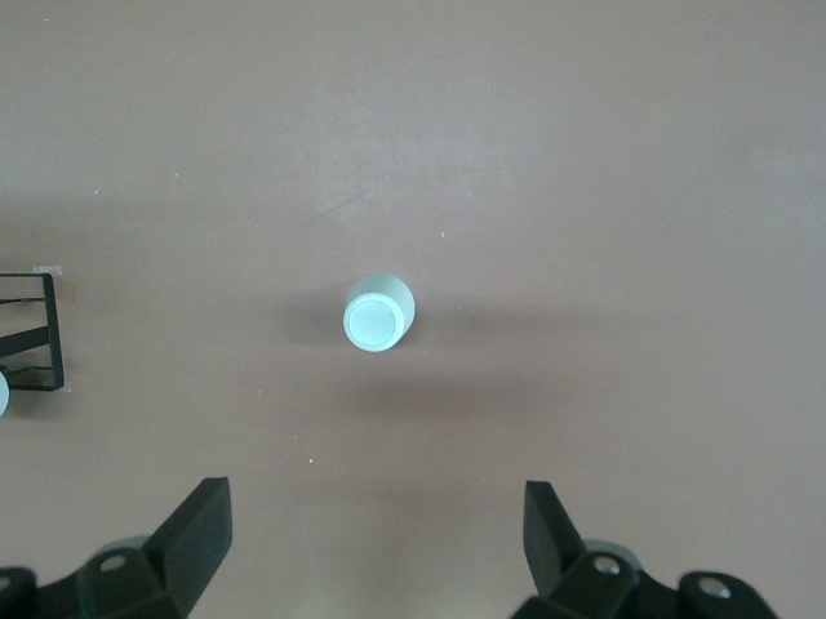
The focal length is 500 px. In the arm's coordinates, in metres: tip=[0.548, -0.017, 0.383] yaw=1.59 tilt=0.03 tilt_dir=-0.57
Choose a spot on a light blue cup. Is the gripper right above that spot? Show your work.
Light blue cup: pixel (380, 312)
Going straight down, the gripper lands at: (408, 325)
Error right in the image ≈ -0.025 m
Error up in the image ≈ 0.015 m
Image right, in the arm's axes = (cos(yaw), sin(yaw)) = (cos(1.59), sin(1.59)) = (-0.019, 1.000)
Image up, in the arm's axes = (-sin(yaw), cos(yaw)) = (-1.000, -0.019)
Move = error right · image right + error up · image up = -0.025 · (-0.019, 1.000) + 0.015 · (-1.000, -0.019) = (-0.015, -0.025) m
New position = tip + move = (0.548, -0.017) + (-0.015, -0.025) = (0.533, -0.042) m
Distance to move = √((-0.015)² + (-0.025)²) = 0.029 m
Lined up (within 0.02 m)? 0.029 ≥ 0.02, so no
